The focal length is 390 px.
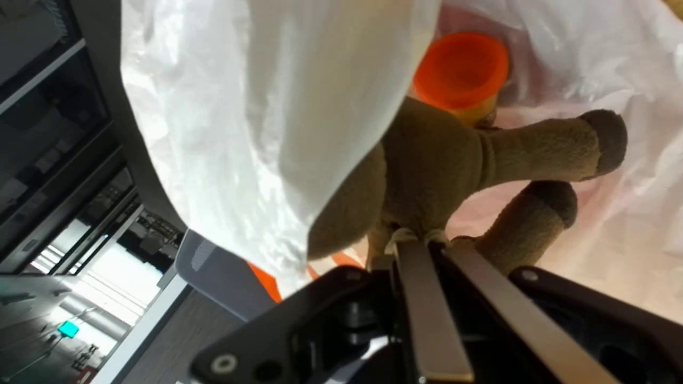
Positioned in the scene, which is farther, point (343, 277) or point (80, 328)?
point (80, 328)

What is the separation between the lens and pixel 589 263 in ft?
0.914

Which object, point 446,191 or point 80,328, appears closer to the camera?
point 446,191

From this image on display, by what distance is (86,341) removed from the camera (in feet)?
16.501

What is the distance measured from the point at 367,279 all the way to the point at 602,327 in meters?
0.063

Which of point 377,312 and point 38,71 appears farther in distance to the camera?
point 38,71

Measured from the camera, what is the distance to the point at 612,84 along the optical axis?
0.640 feet

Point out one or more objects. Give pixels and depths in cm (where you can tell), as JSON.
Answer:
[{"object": "orange-printed plastic bag", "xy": [256, 117]}, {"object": "toy moose", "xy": [432, 160], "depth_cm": 14.5}, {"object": "yellow container", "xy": [462, 74], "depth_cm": 21.2}]

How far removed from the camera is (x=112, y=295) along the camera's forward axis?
5.104m

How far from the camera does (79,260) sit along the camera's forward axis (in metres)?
4.971

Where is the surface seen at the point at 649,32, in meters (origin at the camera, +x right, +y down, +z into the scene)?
(0.133, -0.070, 0.170)

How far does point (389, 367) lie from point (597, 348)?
6.2cm

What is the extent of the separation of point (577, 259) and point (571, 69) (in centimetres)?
14.9

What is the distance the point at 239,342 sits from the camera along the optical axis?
0.086 meters

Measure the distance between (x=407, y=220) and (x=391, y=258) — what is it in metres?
0.019

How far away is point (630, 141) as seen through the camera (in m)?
0.212

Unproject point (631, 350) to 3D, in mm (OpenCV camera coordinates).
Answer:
(72, 39, 98)

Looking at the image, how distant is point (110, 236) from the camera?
201.93 inches
